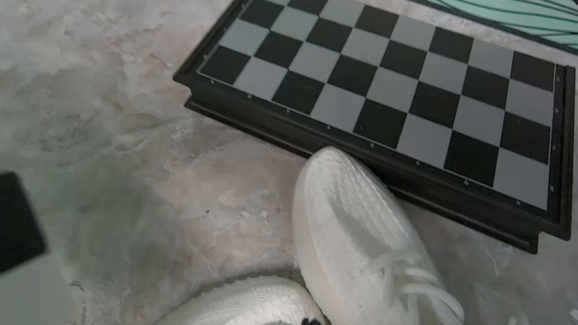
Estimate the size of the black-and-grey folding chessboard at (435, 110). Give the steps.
Real span ≈ 31.7 cm
Edges: (219, 19), (571, 168)
Span in pixels = √((571 - 219)² + (168 - 19)²) = 382 px
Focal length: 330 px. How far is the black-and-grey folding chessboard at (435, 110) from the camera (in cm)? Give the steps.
Distance = focal length × real span / span in pixels = 330 × 31.7 / 382 = 27.4 cm
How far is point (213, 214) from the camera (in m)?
0.279
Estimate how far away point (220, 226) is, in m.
0.274
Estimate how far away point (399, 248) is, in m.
0.204
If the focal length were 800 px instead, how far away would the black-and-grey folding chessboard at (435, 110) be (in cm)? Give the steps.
Distance = focal length × real span / span in pixels = 800 × 31.7 / 382 = 66.4 cm
